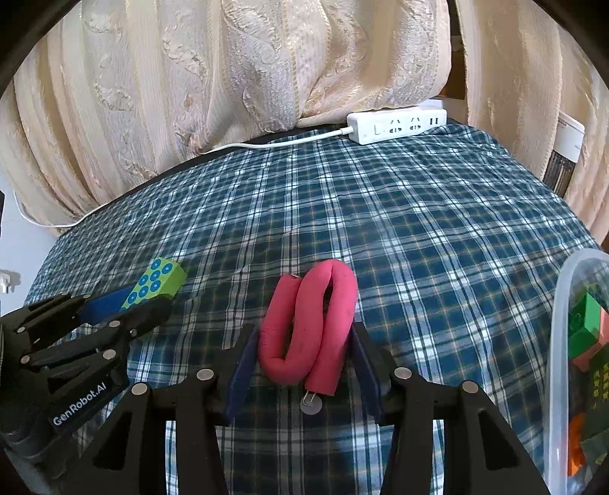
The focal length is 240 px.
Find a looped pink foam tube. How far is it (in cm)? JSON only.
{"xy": [318, 344], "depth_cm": 10.7}
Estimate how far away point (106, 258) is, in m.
0.25
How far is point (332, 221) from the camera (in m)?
0.19
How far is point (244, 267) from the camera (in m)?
0.18
